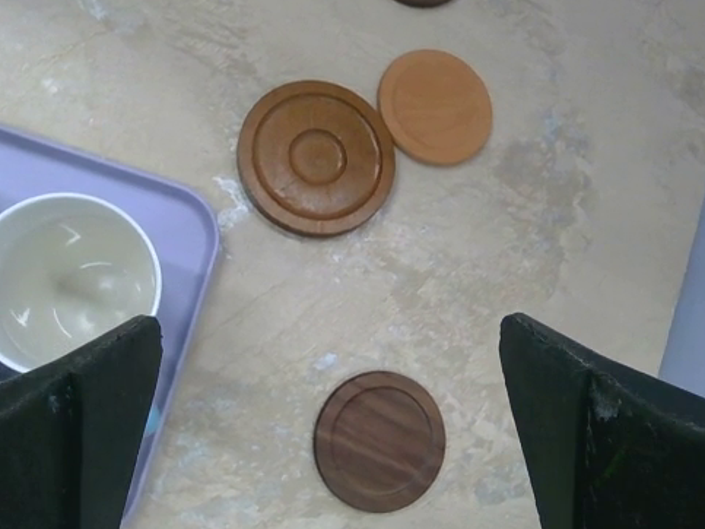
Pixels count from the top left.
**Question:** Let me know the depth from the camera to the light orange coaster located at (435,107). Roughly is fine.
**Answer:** The light orange coaster located at (435,107) sits about 43 centimeters away.

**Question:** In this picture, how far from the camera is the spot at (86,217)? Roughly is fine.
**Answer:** Close to 27 centimeters.

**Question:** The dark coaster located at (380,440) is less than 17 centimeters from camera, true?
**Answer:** no

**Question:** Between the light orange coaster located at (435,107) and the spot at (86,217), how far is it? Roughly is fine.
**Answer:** Best guess: 26 centimeters.

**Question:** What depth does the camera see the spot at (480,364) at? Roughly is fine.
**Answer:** Estimated at 41 centimeters.

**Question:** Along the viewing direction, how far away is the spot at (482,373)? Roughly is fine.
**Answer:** Close to 41 centimeters.

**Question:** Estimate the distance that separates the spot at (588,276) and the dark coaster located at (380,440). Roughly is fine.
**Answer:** That's roughly 21 centimeters.

